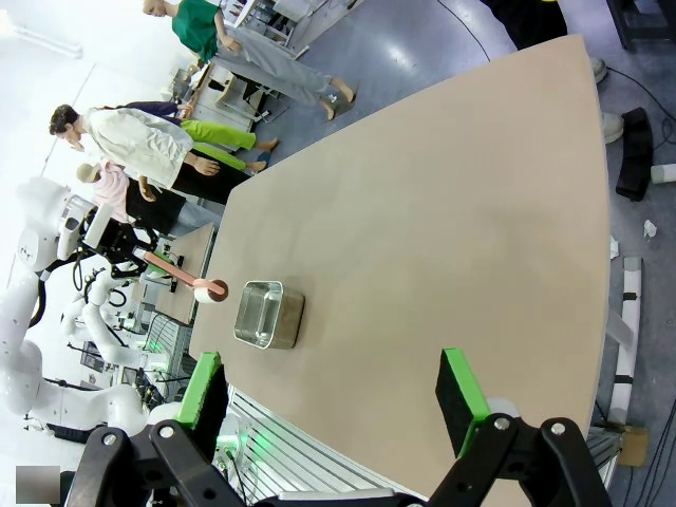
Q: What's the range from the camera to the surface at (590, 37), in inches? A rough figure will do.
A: 46
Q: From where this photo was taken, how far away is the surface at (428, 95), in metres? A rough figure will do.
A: 0.59
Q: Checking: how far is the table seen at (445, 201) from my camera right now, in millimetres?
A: 501
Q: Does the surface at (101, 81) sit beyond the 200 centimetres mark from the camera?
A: yes
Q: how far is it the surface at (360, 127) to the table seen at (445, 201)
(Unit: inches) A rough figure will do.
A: 12
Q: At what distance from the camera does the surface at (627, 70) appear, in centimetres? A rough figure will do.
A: 101
